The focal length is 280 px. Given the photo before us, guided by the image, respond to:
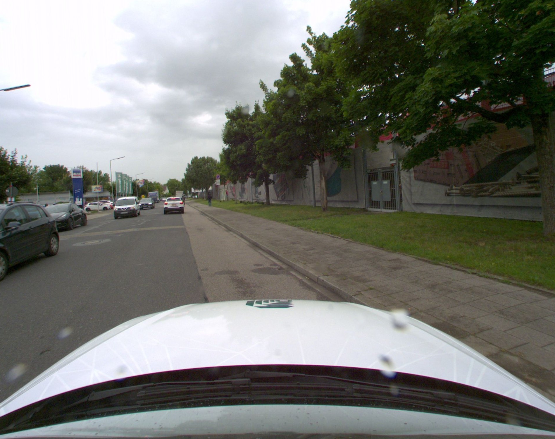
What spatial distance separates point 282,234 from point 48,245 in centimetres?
679

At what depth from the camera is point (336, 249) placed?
7075mm

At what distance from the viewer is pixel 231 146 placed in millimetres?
23451

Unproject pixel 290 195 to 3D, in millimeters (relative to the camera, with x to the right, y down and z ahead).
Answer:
(1118, -2139, 25345)

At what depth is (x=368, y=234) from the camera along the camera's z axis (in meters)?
8.20

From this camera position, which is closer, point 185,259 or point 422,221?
point 185,259

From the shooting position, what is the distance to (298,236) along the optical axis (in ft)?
30.1

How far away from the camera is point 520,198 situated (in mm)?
8754

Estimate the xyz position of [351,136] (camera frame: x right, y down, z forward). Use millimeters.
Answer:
(3717, -4192, 14276)

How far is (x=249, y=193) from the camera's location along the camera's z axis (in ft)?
129

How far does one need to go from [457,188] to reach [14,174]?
30535 millimetres

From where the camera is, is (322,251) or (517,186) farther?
(517,186)

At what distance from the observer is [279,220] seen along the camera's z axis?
527 inches

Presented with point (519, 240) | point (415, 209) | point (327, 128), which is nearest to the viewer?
point (519, 240)

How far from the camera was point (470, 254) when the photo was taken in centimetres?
553

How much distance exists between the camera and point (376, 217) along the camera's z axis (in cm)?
1122

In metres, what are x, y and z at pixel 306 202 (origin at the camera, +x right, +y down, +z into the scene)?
(2.22, -1.37, 22.51)

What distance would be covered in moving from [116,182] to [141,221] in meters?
40.4

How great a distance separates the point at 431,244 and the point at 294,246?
3.19m

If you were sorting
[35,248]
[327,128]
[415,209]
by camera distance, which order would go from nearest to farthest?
1. [35,248]
2. [415,209]
3. [327,128]

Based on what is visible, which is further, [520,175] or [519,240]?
[520,175]

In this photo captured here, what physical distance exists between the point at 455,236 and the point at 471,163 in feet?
14.5

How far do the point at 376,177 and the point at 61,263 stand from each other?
1322 centimetres
